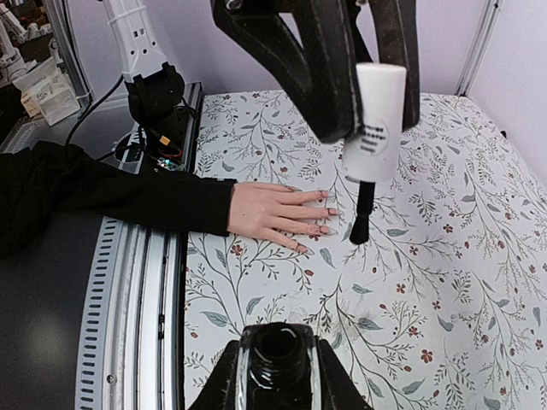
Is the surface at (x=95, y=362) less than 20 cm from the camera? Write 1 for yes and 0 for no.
0
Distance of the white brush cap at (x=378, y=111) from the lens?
7 cm
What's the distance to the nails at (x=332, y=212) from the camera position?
39 cm
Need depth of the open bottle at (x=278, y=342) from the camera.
8 cm
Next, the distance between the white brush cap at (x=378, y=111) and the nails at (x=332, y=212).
33 cm
